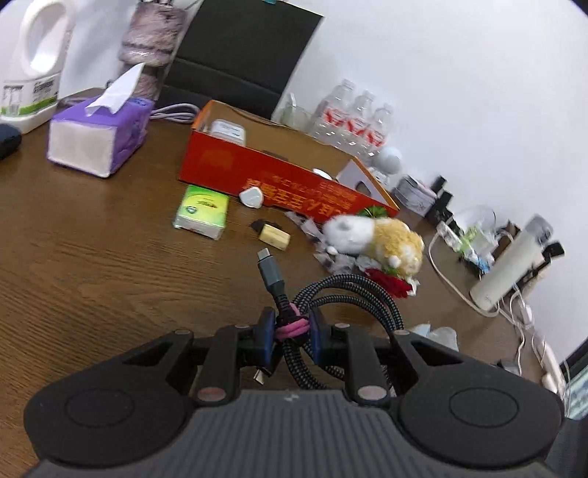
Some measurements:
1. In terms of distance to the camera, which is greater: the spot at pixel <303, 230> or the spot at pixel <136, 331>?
The spot at pixel <303, 230>
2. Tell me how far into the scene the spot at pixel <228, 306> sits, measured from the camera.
21.9 cm
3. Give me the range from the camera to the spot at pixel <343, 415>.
5.2 cm
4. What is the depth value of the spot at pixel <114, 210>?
23.3 cm
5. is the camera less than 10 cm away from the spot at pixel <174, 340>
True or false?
True
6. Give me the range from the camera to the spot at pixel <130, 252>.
21.0 cm
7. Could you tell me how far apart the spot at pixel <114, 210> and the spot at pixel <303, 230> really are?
22.3 cm
